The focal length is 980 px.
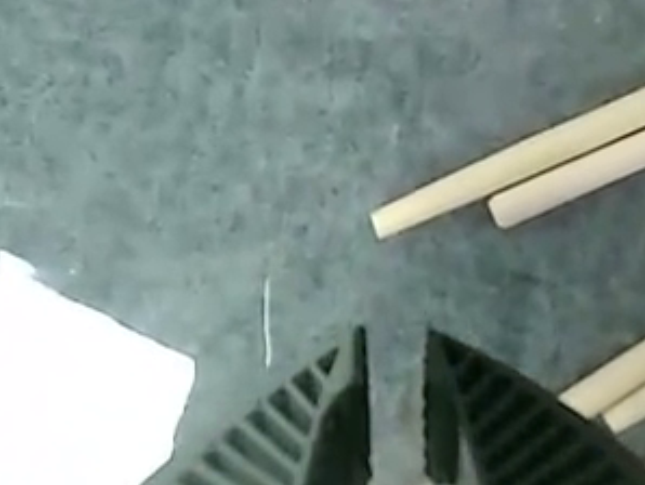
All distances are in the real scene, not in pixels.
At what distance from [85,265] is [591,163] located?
0.086 m

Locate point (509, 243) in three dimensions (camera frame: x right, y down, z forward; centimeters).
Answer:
(3.2, 0.0, 16.4)

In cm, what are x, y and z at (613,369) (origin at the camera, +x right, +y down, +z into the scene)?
(5.0, 2.2, 16.6)

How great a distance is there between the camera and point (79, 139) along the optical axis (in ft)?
0.535

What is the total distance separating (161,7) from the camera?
0.156 meters

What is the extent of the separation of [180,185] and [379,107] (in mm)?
35

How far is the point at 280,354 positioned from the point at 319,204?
0.027 meters

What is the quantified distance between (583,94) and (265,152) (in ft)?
0.173

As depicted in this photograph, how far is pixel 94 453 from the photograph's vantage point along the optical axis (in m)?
0.178

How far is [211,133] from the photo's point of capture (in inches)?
6.37

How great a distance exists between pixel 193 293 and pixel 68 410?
0.098ft

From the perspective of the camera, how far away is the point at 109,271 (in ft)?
0.555

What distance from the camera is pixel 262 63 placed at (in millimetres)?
158

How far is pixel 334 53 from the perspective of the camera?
0.157 meters

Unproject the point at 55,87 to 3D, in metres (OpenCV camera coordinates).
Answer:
(-0.042, -0.025, 0.161)

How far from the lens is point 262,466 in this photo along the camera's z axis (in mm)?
105

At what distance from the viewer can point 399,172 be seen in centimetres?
16.2
